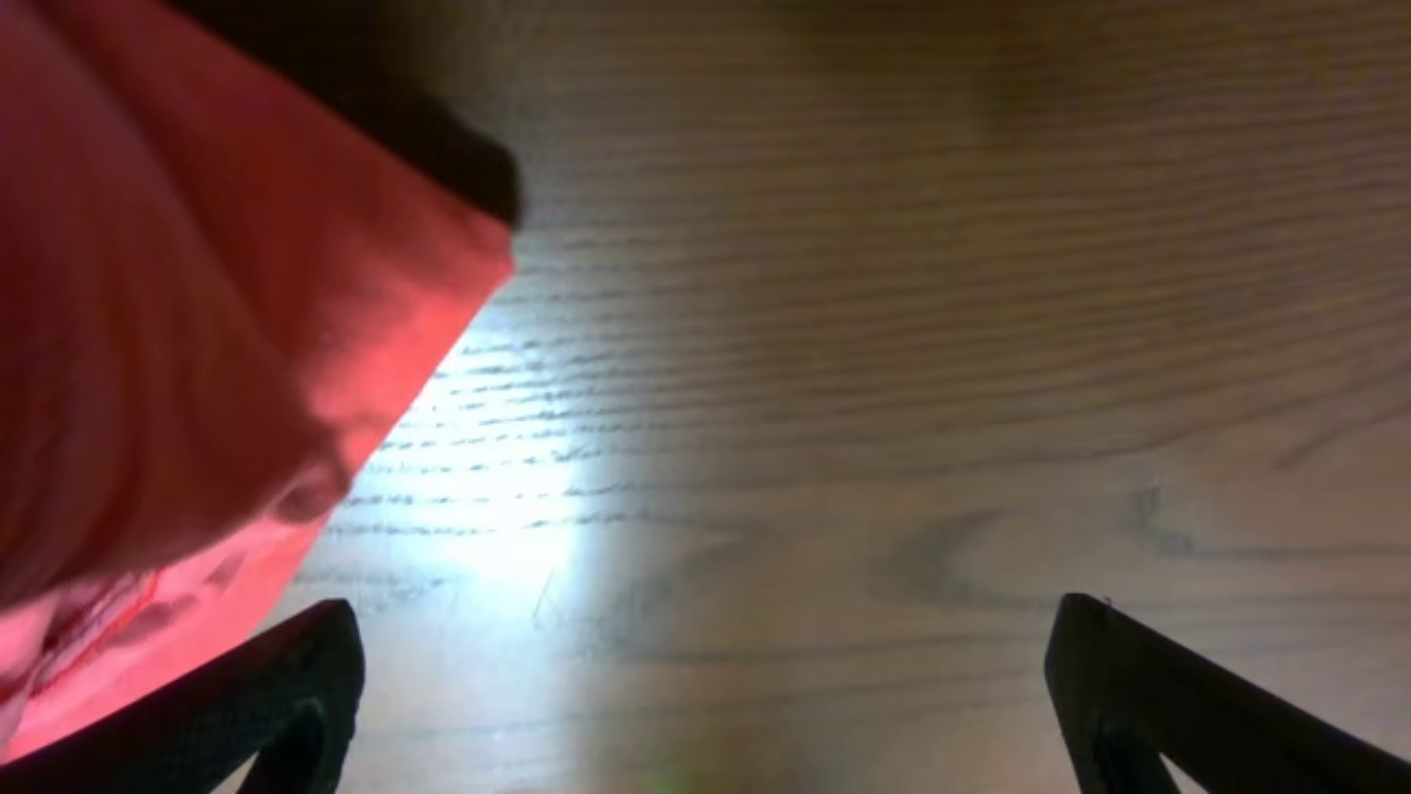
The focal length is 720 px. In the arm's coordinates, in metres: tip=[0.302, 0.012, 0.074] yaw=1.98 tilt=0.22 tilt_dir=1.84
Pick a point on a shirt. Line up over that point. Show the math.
Shirt: pixel (179, 331)
Spot straight below the gripper: (621, 382)
Error right in the image ≈ -0.086 m
Error up in the image ≈ 0.024 m
Image right, in the arm's axes = (cos(yaw), sin(yaw)) = (cos(1.98), sin(1.98)) = (-0.398, 0.917)
Image up, in the arm's axes = (-sin(yaw), cos(yaw)) = (-0.917, -0.398)
Move = error right × image right + error up × image up = -0.086 × (-0.398, 0.917) + 0.024 × (-0.917, -0.398) = (0.012, -0.088) m
Goal = tip + move = (0.302, 0.012) + (0.012, -0.088) = (0.314, -0.076) m
Length of the move = √(0.012² + (-0.088)²) = 0.089 m
Lined up already (within 0.02 m)? 0.089 ≥ 0.02, so no
